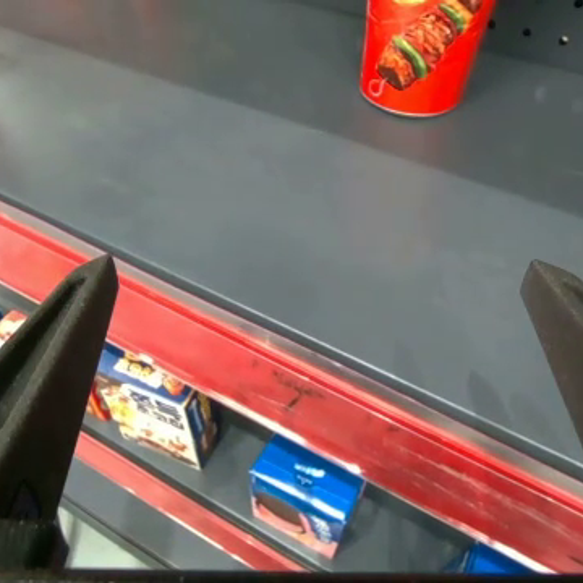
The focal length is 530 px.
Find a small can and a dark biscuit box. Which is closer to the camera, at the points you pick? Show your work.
Small can: at (423, 38), depth ≈ 31.7 cm
Dark biscuit box: at (308, 491), depth ≈ 45.7 cm
Depths: 31.7 < 45.7
Closer: small can
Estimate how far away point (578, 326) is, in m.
0.101
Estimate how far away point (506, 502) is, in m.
0.227
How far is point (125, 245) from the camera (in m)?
0.287
